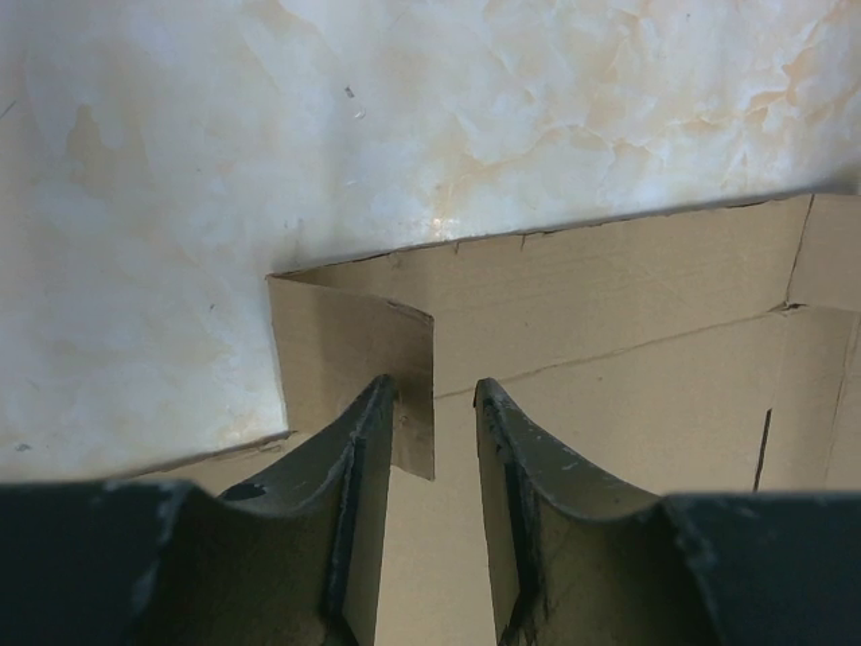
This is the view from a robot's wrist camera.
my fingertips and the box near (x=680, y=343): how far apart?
0.153 meters
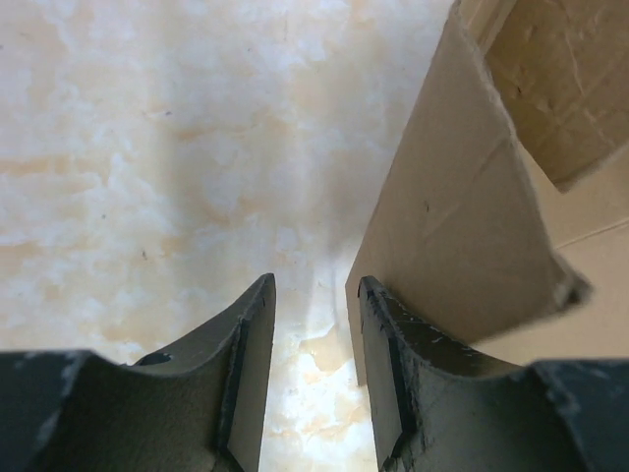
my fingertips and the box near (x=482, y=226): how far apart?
0.078 meters
